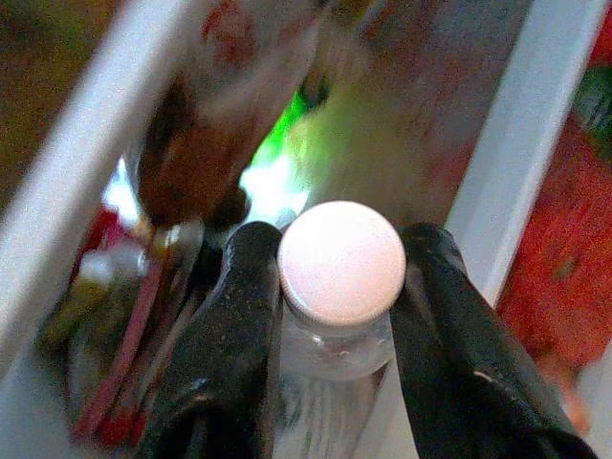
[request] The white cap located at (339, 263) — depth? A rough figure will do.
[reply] It's 3 in away.
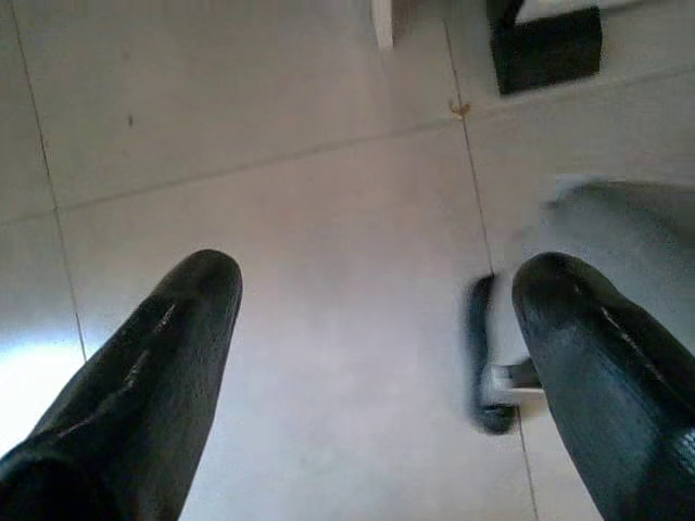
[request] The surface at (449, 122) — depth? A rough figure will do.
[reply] It's 22 in away.
